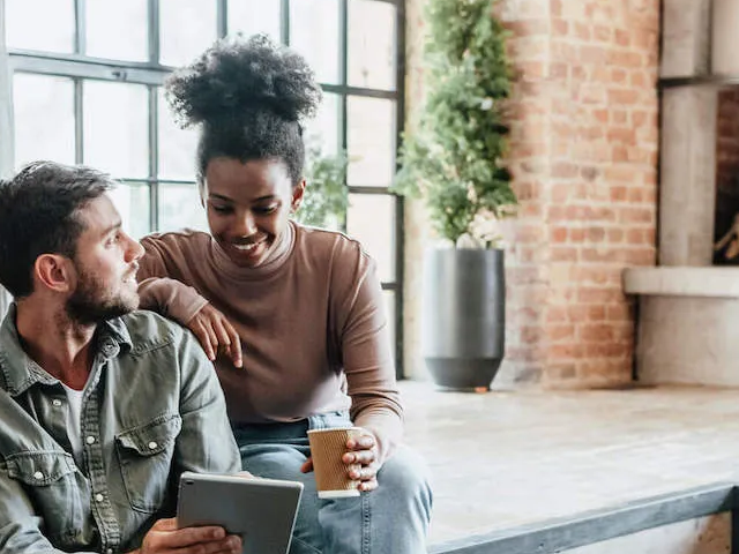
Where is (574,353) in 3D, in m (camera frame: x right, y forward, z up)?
(0.87, 6.10, -0.33)

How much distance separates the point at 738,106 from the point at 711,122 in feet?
1.87

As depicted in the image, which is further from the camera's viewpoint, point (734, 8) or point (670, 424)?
point (734, 8)

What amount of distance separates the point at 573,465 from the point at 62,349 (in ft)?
6.11

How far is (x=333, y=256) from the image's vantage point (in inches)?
98.7

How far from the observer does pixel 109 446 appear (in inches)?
85.7

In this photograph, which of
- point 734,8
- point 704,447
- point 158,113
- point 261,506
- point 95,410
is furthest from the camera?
point 734,8

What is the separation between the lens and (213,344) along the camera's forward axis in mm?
2379

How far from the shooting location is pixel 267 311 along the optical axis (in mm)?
2498

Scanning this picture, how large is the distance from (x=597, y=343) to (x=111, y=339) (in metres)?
4.25

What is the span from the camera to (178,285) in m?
2.44

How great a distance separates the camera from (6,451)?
2075 millimetres

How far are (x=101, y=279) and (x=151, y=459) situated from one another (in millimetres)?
300

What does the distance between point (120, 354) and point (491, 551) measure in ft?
2.76

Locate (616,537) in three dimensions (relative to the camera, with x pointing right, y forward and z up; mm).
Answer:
(519, 3016, -553)

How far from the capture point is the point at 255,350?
250 cm

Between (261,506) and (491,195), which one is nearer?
(261,506)

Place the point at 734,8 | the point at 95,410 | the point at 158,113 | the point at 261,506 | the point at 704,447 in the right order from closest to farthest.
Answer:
the point at 261,506
the point at 95,410
the point at 704,447
the point at 158,113
the point at 734,8

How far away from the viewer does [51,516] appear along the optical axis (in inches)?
82.5

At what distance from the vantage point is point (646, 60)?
6.41 meters

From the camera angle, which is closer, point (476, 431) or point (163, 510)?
point (163, 510)

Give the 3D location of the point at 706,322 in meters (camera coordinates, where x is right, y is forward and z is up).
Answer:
(1.45, 6.26, -0.20)

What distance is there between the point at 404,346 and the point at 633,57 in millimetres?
1613
